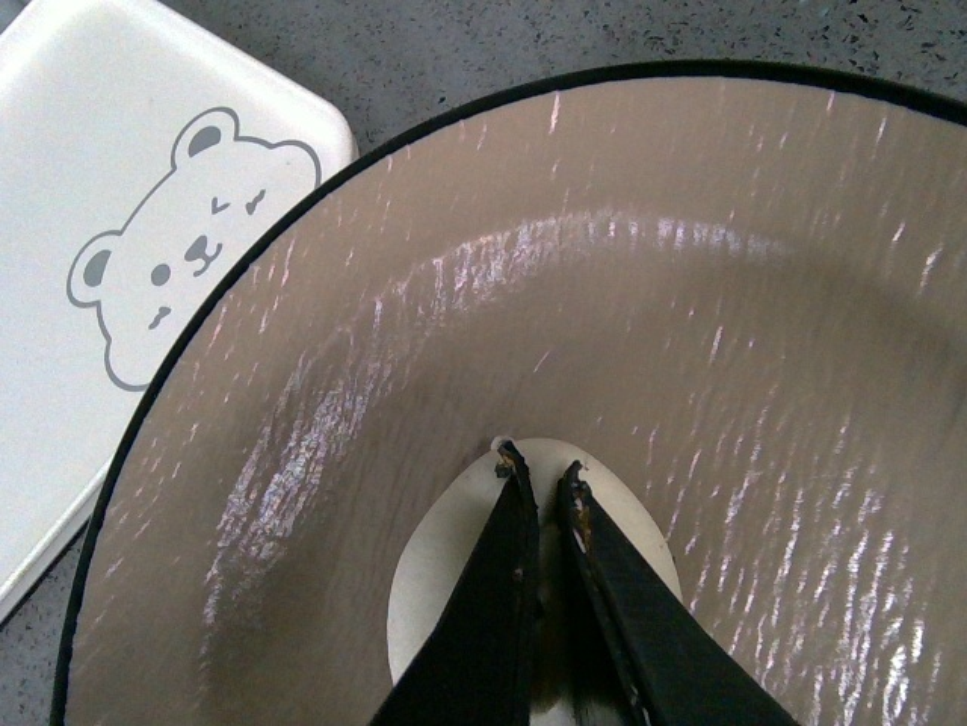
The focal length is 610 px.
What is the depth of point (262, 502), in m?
0.15
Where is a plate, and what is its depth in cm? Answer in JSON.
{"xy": [689, 271], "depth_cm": 12.8}
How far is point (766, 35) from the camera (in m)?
0.18
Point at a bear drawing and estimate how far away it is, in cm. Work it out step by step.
Location: (145, 273)
Edge pixels: (101, 331), (264, 141)
Size in the image = sqrt((264 - 101)**2 + (331 - 141)**2) = 250 px
True size ~ 10.1 cm
Distance from the camera = focal length * true size / size in the image = 610 * 10.1 / 250 = 24.6 cm
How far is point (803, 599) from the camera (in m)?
0.10
